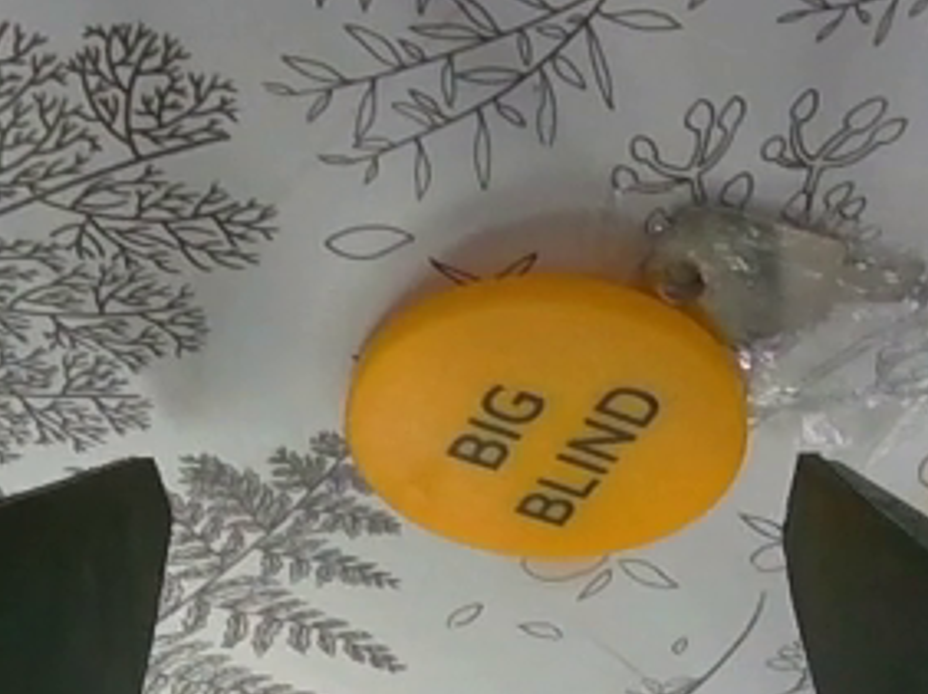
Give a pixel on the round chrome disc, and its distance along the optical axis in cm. There isn't a round chrome disc in this view.
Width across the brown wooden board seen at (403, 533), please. I'd need a view that shows the brown wooden board, and this one doesn't.
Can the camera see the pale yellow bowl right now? Nope
